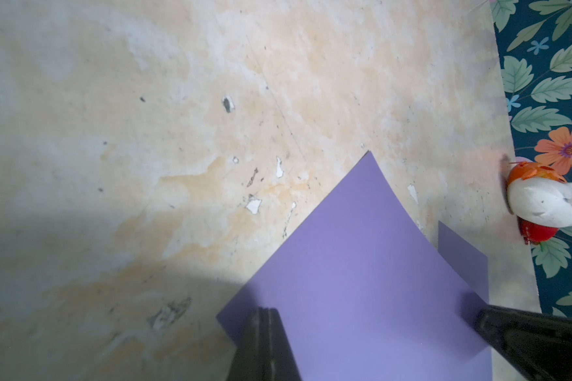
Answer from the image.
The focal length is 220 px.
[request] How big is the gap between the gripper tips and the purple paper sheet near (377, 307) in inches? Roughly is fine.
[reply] 3 inches
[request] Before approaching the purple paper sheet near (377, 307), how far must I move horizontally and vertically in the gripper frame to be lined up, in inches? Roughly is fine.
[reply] 3 inches to the right, then 1 inch down
